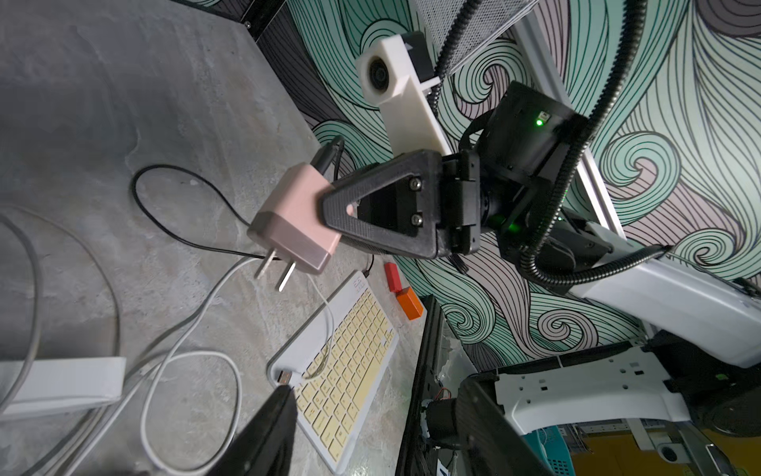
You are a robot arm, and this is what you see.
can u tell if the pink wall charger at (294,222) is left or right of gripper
For the pink wall charger at (294,222), it's left.
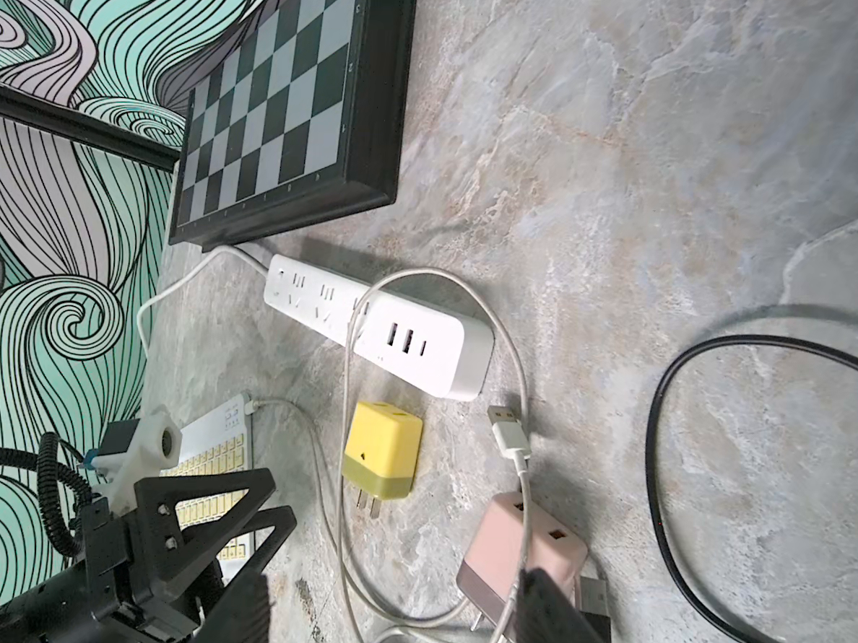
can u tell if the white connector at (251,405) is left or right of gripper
For the white connector at (251,405), it's left.
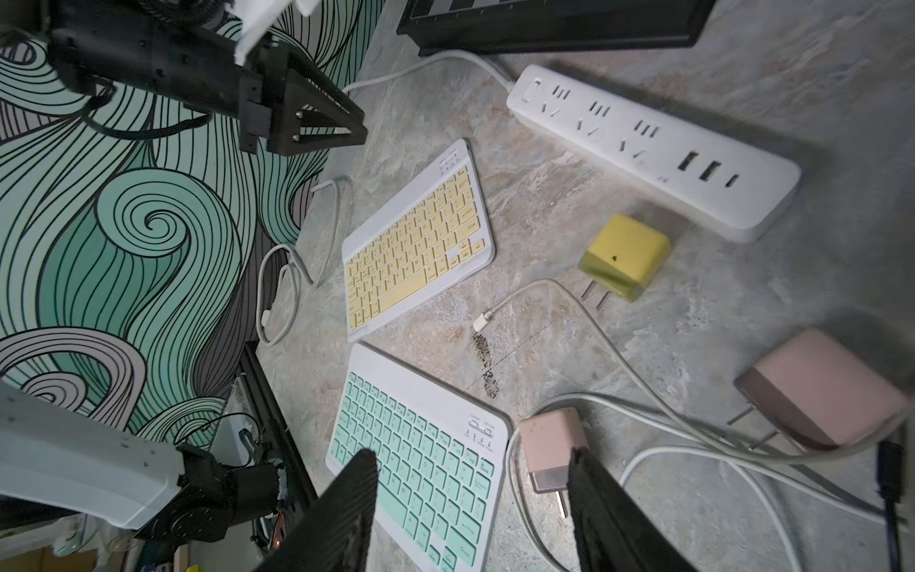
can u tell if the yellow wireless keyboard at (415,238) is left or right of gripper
For the yellow wireless keyboard at (415,238), it's left.
